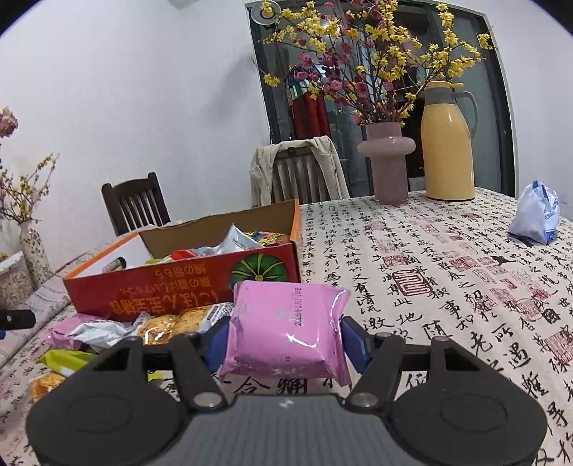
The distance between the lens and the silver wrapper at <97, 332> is 19 cm.
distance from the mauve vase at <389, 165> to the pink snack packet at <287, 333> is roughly 58 cm
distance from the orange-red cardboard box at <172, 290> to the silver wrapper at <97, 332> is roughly 9 cm
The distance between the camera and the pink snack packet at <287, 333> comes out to 12 cm.
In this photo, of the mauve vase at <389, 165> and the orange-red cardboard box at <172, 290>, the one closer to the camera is the orange-red cardboard box.
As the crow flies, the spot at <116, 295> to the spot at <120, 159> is 107 cm.
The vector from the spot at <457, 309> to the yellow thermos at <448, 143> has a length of 51 cm.
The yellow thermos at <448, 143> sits 52 cm from the camera.
